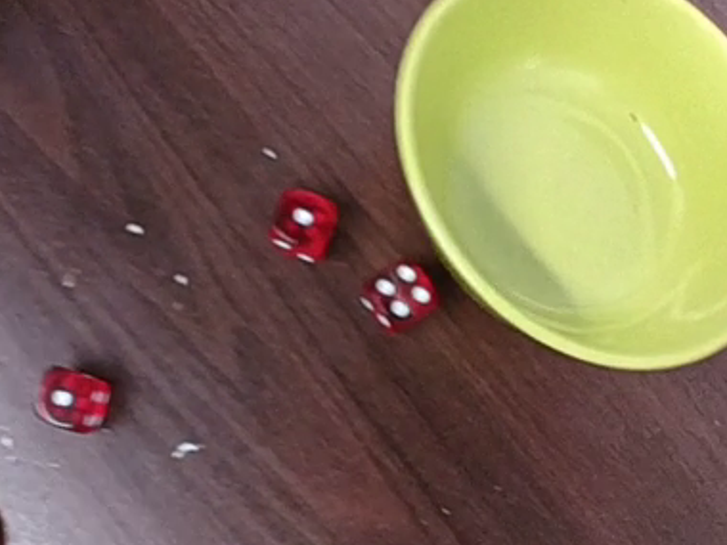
Say how far the smooth yellow-green bowl @ (594, 165) is from the spot at pixel (152, 446). Round it.
Answer:
16 cm.
What is the true 3D distance from the spot at pixel (180, 224) to the spot at pixel (115, 331)? Round it.
Answer:
4 cm.
Less than 15 cm from the camera: is that where the smooth yellow-green bowl @ (594, 165) is?
Answer:
No.
From this vantage point, how far off is the spot at pixel (152, 446)? Round it.
Answer:
17 cm.
I want to know how far the spot at pixel (115, 331) is from the camera. Round it.
Answer:
18 cm.
In the actual world, the spot at pixel (456, 532) is how far from the spot at pixel (27, 306)? Round it.
Answer:
14 cm.
